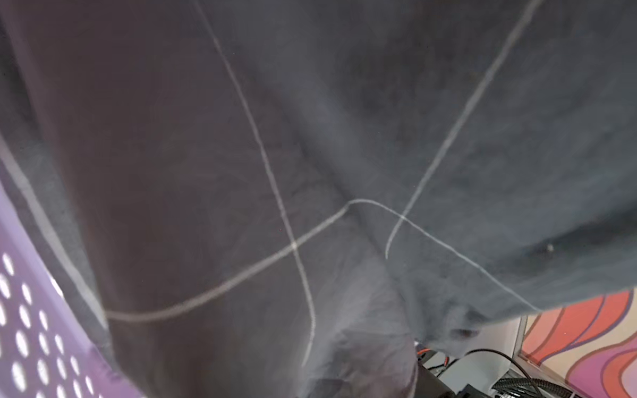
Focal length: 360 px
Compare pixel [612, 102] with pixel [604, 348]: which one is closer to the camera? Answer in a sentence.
The nearer to the camera, of pixel [612, 102] and pixel [604, 348], is pixel [612, 102].

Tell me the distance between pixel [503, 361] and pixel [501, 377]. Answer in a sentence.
Pixel [501, 377] lies at a distance from pixel [503, 361] of about 4.5 centimeters.

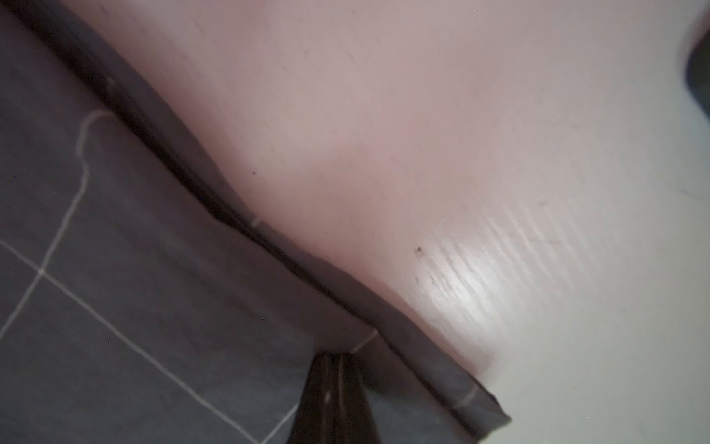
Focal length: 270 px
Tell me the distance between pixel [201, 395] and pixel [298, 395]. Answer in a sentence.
Pixel [298, 395] lies at a distance from pixel [201, 395] of about 3.8 centimeters.

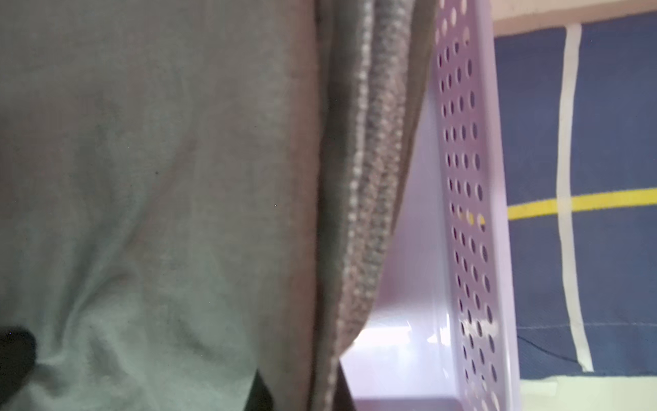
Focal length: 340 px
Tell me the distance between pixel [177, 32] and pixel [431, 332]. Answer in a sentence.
Pixel [431, 332] lies at a distance from pixel [177, 32] of about 24.4 centimeters.

